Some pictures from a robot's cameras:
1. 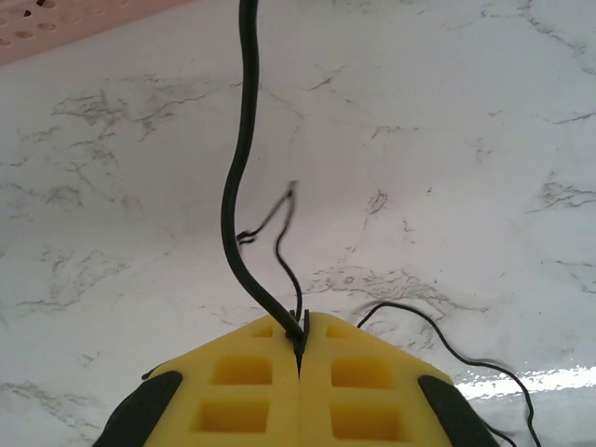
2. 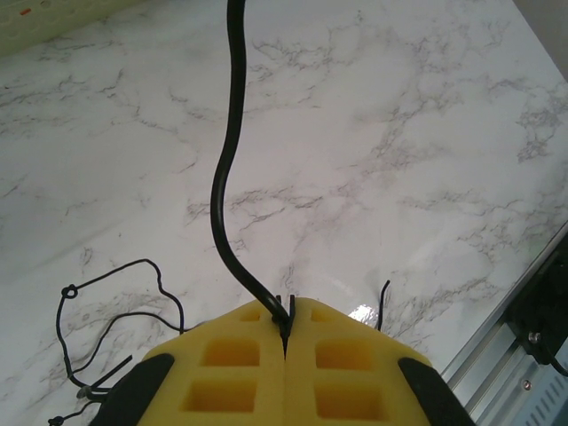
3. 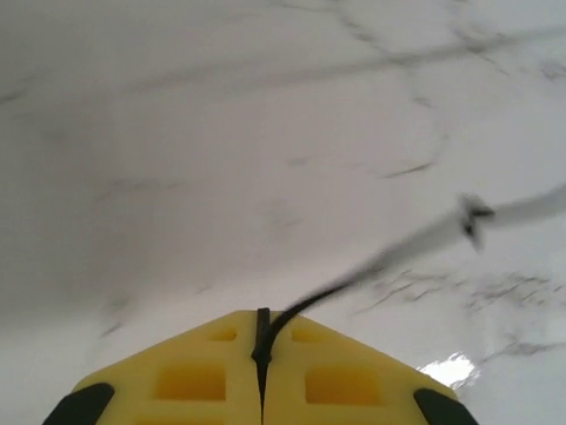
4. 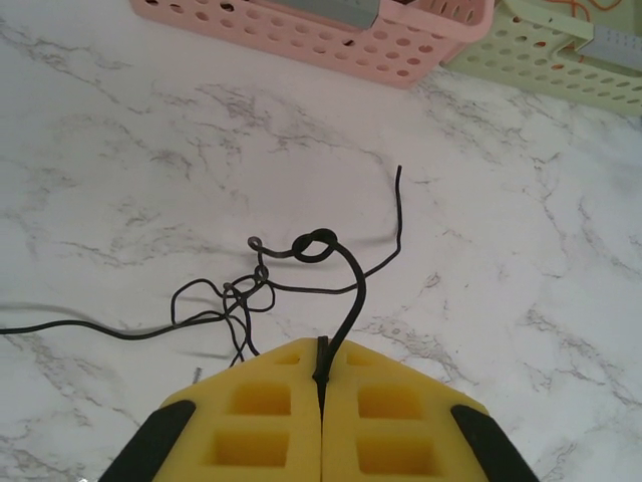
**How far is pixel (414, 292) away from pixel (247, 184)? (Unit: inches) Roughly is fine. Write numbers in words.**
five inches

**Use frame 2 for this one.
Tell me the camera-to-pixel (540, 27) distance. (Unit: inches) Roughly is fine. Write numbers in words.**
twenty inches

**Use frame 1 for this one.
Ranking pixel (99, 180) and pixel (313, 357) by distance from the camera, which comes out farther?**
pixel (99, 180)

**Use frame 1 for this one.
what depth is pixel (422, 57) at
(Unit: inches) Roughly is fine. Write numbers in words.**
seven inches

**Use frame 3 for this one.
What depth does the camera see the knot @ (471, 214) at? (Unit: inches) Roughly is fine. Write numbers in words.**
six inches

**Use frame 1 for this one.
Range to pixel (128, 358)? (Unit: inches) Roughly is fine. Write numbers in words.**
nine inches

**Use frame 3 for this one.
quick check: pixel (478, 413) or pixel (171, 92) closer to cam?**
pixel (171, 92)

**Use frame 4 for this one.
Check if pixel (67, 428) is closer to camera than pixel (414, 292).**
yep

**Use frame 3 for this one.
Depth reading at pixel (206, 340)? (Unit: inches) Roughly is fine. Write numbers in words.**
three inches

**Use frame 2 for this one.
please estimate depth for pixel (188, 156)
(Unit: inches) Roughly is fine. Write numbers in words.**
twelve inches

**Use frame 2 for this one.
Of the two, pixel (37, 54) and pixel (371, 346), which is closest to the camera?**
pixel (371, 346)

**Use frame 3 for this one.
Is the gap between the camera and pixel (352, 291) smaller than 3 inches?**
nope

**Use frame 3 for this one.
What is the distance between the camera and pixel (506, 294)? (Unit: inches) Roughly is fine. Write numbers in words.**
six inches

